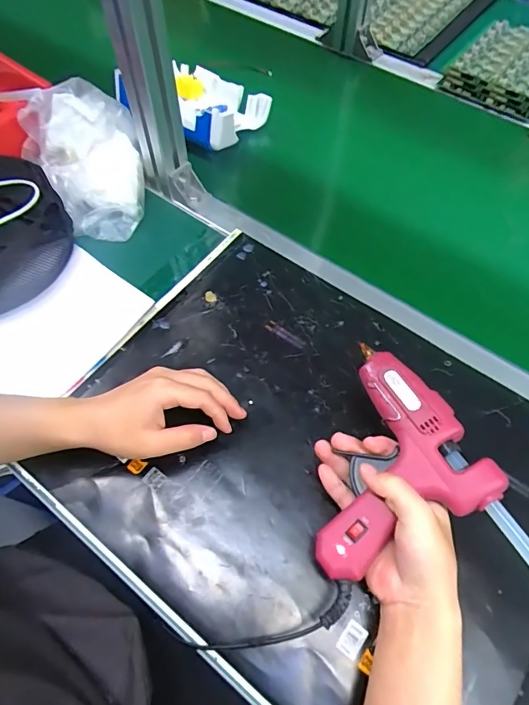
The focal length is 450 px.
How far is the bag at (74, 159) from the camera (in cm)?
57.0
